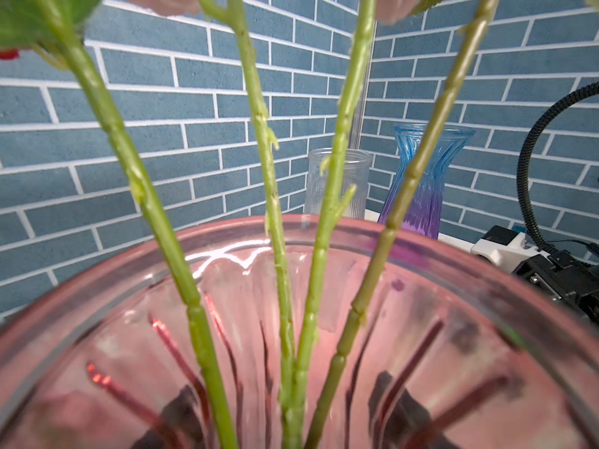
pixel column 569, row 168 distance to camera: 19.1 in
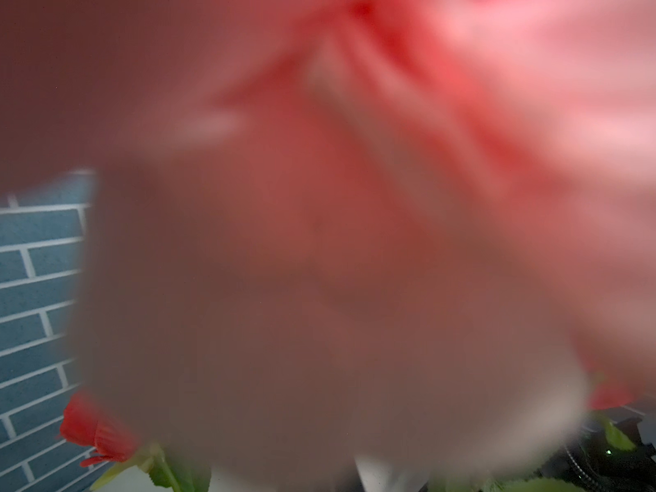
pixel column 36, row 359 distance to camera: 14.2 in
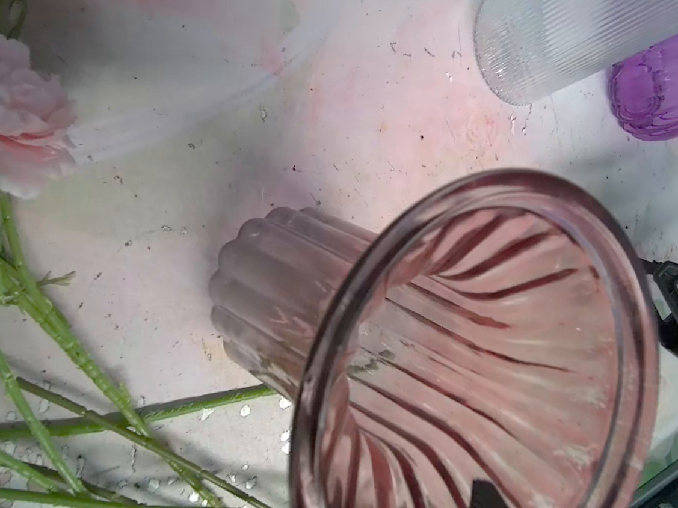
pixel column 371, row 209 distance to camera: 11.8 in
